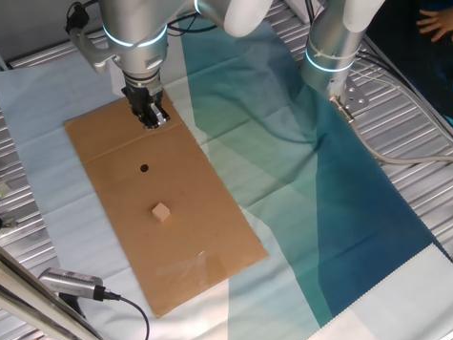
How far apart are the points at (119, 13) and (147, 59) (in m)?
0.11
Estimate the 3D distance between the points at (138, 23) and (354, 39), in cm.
56.8
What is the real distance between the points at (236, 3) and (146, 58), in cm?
17.9
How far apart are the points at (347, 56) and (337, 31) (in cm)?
9.4
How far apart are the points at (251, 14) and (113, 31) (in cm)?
20.7
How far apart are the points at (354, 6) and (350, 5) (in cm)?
0.8
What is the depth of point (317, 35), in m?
1.03
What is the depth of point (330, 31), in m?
0.99
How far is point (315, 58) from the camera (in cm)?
107.8
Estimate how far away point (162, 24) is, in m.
0.68
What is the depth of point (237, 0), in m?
0.62
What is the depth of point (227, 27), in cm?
65.2
